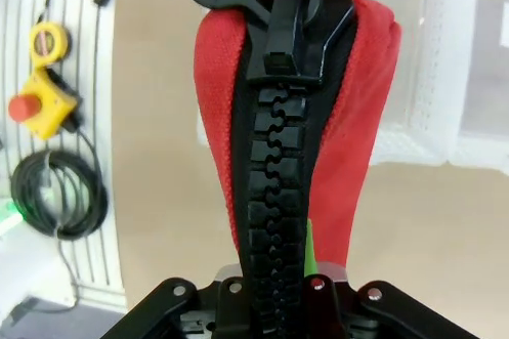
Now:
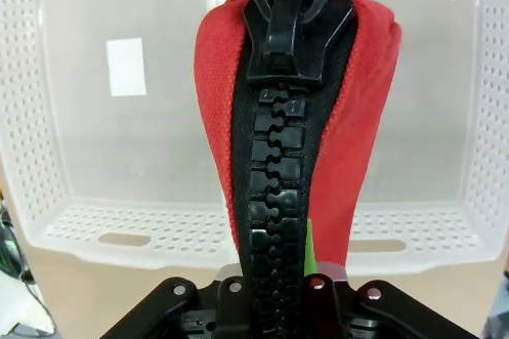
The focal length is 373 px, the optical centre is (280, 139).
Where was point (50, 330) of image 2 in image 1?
[70, 303]
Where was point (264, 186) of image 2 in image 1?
moved
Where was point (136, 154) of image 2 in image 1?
hidden
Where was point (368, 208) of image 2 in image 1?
[499, 140]
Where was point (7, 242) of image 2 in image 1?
[42, 190]
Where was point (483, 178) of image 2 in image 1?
out of view
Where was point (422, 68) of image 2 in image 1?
out of view
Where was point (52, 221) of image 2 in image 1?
hidden
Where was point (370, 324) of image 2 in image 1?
on the gripper
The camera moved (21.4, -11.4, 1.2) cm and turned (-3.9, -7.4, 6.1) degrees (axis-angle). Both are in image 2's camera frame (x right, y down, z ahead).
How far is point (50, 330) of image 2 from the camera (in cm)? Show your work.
In image 1: (70, 303)
Lens distortion: too large to triangulate
Depth ≈ 62.3 cm
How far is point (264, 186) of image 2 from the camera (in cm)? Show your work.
In image 1: it moved, so can't triangulate
Depth ≈ 9.0 cm
